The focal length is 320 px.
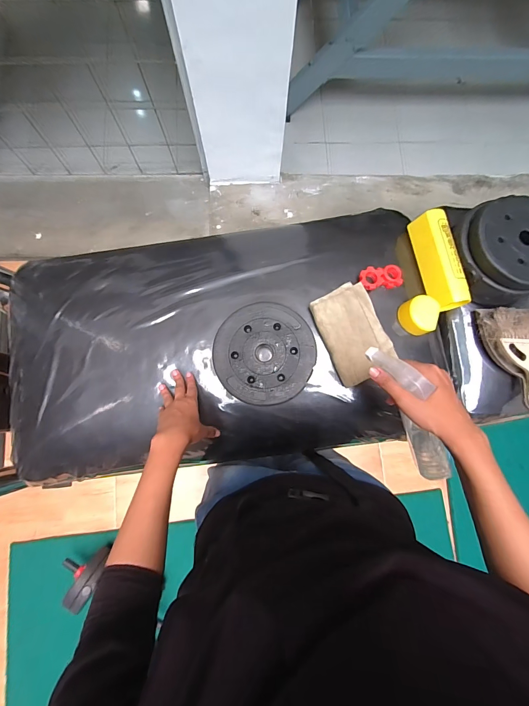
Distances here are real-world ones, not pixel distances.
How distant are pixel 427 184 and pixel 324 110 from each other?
0.76 metres

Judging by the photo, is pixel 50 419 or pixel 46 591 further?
pixel 46 591

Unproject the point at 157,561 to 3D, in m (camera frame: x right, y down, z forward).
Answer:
(-0.118, 0.230, 0.355)

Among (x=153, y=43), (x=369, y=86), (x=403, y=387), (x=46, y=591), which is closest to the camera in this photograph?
(x=403, y=387)

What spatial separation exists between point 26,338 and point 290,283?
520mm

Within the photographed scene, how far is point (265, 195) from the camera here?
4.217ft

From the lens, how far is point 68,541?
1167 mm

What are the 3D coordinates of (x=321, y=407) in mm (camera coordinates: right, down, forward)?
(104, 99, 586)

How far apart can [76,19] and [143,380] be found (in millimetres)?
2197

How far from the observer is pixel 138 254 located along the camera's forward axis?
24.93 inches

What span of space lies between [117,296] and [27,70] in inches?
75.22

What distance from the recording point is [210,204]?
1.26 meters

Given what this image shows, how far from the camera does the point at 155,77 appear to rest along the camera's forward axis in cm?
155.2

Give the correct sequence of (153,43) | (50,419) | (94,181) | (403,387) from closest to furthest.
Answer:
(403,387) → (50,419) → (94,181) → (153,43)

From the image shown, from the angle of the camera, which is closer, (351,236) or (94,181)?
(351,236)

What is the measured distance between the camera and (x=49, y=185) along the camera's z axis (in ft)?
4.14

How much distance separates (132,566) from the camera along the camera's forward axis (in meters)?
0.34

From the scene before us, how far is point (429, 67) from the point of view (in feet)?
5.69

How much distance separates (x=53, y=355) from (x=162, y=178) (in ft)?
3.34

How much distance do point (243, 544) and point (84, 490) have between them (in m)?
1.11

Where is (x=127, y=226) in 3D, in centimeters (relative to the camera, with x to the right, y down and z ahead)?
(-55.2, -50.6, 129.3)

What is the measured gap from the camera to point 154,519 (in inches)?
14.73

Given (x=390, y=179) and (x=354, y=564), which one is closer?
(x=354, y=564)
